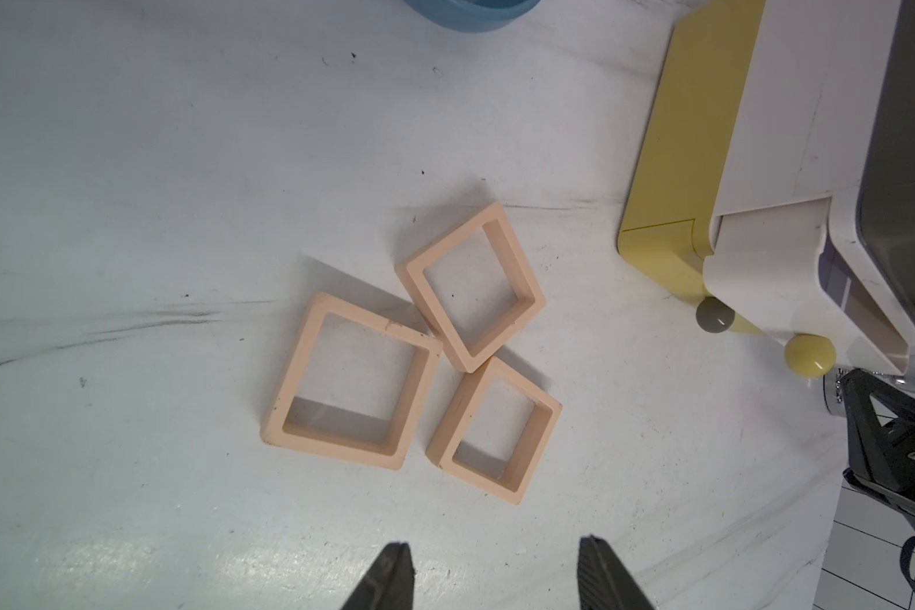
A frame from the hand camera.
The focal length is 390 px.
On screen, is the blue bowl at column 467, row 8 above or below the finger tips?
above

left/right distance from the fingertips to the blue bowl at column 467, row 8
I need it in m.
0.007 left

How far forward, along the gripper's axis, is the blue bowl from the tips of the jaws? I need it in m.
0.157

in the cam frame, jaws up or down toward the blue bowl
up

